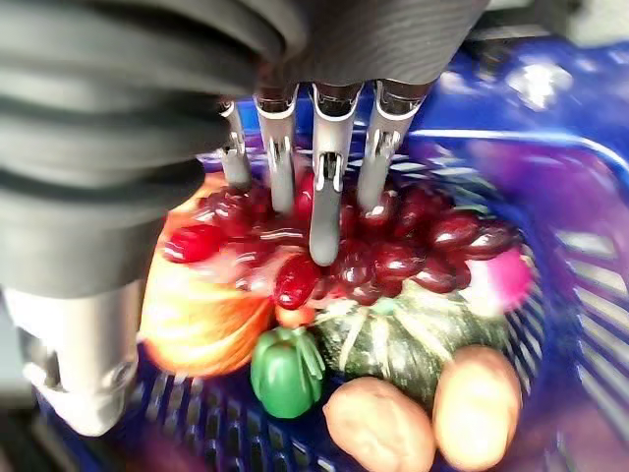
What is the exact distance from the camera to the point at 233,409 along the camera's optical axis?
0.354m

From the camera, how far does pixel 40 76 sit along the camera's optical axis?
0.039 m

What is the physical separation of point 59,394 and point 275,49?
0.284ft

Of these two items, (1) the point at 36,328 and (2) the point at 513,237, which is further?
(2) the point at 513,237

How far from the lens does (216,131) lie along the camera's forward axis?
0.204 feet

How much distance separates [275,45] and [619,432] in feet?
0.650

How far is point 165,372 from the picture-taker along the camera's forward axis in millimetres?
386

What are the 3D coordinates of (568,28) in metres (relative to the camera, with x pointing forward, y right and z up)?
(0.092, 0.080, 0.066)

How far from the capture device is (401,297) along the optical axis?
12.73 inches

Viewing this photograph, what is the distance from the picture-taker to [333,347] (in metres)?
0.352

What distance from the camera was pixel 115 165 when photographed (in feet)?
0.163

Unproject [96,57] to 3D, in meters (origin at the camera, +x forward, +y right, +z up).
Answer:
(0.039, -0.026, 0.024)

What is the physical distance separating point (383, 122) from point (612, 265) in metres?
0.112

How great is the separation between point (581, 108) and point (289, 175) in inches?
4.30

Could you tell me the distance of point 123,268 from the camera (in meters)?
0.066

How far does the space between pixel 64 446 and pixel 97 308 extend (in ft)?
1.123

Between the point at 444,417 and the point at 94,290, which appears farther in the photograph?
the point at 444,417

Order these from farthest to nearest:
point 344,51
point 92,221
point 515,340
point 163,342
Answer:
1. point 163,342
2. point 515,340
3. point 344,51
4. point 92,221

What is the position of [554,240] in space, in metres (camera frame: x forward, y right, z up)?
(0.151, 0.122, 0.004)

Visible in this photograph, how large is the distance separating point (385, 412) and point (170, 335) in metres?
0.218

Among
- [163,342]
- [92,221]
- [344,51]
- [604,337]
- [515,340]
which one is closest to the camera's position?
[92,221]

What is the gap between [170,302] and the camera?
0.296m
